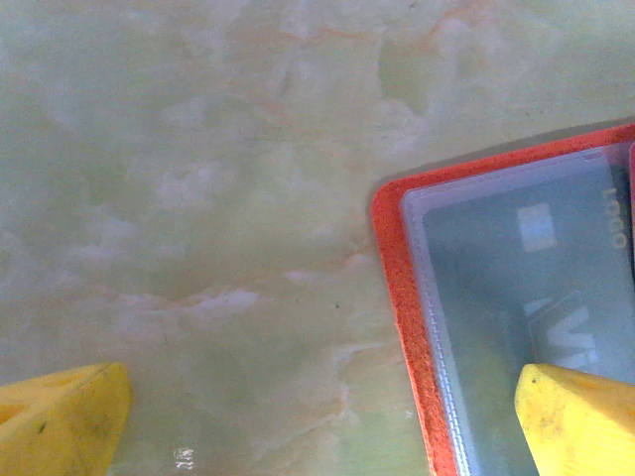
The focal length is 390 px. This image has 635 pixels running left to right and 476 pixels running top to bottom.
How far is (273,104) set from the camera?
99 mm

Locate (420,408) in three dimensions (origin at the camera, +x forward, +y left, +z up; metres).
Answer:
(0.099, -0.026, -0.044)

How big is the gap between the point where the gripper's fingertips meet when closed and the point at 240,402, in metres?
0.02

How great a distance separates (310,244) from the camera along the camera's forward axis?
9.9cm

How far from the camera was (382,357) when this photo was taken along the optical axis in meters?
0.10

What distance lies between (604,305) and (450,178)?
52mm

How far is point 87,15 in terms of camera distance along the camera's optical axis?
97 millimetres

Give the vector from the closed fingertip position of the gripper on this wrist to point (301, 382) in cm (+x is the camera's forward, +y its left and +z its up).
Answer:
(0.3, 0.5, -0.7)

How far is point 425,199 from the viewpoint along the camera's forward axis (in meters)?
0.10

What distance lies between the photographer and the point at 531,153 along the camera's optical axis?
0.10 metres

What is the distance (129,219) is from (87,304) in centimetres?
2.4

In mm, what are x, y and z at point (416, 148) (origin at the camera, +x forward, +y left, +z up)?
(101, -26, 23)

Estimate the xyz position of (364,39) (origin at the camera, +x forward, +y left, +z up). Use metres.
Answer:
(0.101, -0.012, 0.052)

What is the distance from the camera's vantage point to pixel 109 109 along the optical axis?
97 millimetres

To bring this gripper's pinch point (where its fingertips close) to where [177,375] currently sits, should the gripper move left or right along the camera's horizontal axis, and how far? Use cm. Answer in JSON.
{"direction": "left", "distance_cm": 3.6}

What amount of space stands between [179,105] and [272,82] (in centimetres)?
2.4

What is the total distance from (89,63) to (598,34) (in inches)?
5.27

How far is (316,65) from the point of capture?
0.328ft

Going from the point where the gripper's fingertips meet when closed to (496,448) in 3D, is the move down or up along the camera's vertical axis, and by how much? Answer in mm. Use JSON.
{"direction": "down", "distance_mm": 24}

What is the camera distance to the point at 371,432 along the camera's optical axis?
0.325 feet

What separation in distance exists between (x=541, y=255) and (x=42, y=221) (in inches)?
4.96

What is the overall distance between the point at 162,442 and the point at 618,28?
161 mm
